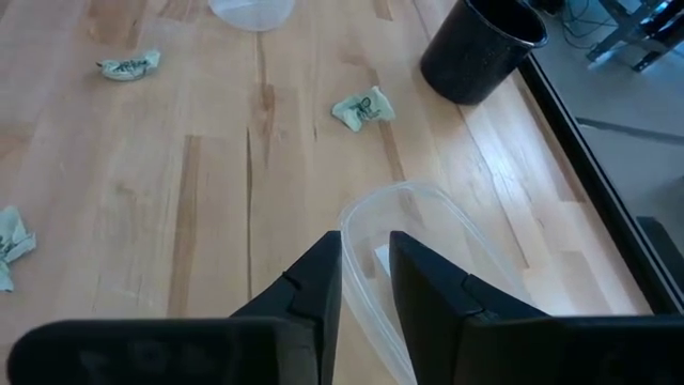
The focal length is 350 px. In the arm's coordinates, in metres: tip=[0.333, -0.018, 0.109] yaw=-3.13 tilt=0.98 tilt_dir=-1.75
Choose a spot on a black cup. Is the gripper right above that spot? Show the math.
Black cup: pixel (493, 30)
Where the gripper would land: (301, 332)
Error right in the picture ≈ 0.141 m
Error up in the picture ≈ 0.247 m
Picture right, in the arm's axes = (cos(yaw), sin(yaw)) = (cos(-3.13), sin(-3.13)) = (-1.000, -0.012)
Picture up, in the arm's axes = (-sin(yaw), cos(yaw)) = (0.012, -1.000)
Move = error right × picture right + error up × picture up = 0.141 × (-1.000, -0.012) + 0.247 × (0.012, -1.000) = (-0.138, -0.249) m
Goal = tip + move = (0.333, -0.018) + (-0.138, -0.249) = (0.195, -0.267) m
Distance to move = √((-0.138)² + (-0.249)²) = 0.285 m
Lined up (within 0.02 m)? 0.285 ≥ 0.02, so no
